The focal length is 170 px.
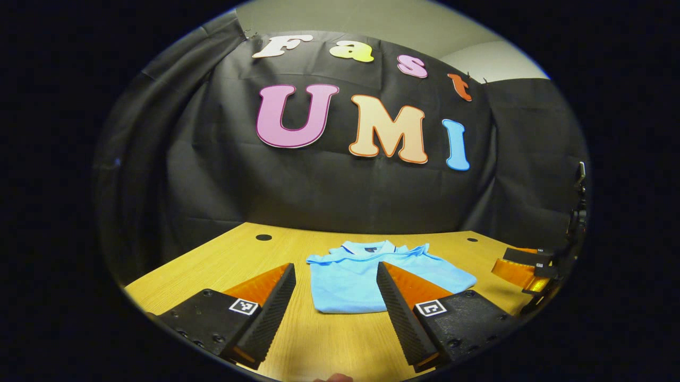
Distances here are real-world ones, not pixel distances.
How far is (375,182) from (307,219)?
0.967 ft

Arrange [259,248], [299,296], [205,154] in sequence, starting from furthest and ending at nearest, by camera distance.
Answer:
[205,154]
[259,248]
[299,296]

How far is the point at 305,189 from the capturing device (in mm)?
595

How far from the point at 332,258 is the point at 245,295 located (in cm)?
33.7

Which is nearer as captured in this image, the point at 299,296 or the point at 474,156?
the point at 299,296

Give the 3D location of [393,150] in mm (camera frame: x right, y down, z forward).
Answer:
(204, -194, 597)

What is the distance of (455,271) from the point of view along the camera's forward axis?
1.016ft

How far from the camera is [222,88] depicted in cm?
49.4

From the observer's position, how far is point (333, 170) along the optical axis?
59.1cm

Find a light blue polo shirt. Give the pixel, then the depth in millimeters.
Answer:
(350,278), 301 millimeters

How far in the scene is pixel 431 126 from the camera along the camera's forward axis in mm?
599

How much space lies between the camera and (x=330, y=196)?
0.604 m

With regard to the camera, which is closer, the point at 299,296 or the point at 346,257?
the point at 299,296

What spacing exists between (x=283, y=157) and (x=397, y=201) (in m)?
0.462

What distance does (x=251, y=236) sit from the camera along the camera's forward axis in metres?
0.463

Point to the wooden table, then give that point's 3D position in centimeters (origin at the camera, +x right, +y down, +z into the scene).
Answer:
(223, 260), at (-26.4, 16.6, 29.4)

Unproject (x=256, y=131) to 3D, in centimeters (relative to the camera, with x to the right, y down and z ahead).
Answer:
(-31.5, -27.8, 54.9)

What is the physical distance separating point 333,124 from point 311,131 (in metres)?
0.084

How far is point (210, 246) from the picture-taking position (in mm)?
335
